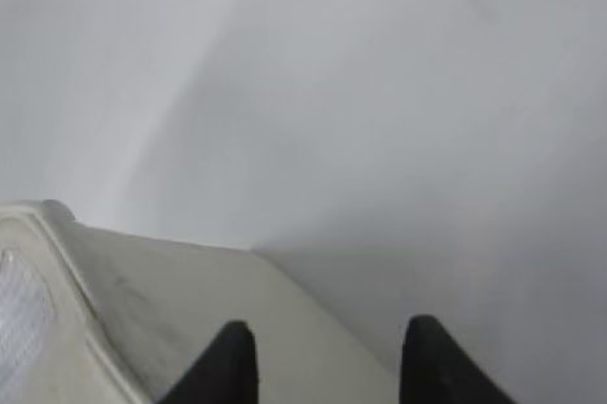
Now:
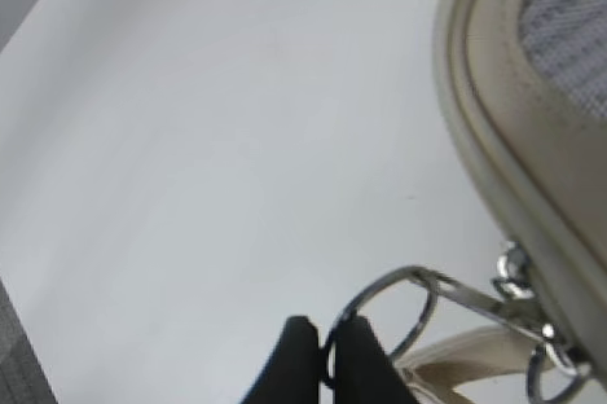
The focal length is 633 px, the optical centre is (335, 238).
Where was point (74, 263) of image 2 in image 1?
out of view
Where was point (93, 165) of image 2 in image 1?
out of view
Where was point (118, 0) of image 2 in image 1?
out of view
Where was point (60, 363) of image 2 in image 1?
out of view
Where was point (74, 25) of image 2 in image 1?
out of view
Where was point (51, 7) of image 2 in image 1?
out of view
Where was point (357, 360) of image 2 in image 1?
on the gripper
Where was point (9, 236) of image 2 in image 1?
out of view
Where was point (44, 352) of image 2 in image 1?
out of view
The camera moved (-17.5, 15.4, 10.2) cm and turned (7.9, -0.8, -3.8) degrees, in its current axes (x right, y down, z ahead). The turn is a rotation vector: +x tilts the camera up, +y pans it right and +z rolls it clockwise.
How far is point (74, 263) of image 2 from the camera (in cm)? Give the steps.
Same point in image 1: out of view, so can't triangulate
Estimated depth ≈ 32.0 cm
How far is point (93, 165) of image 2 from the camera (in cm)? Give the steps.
Same point in image 1: out of view, so can't triangulate
Estimated depth ≈ 33.5 cm
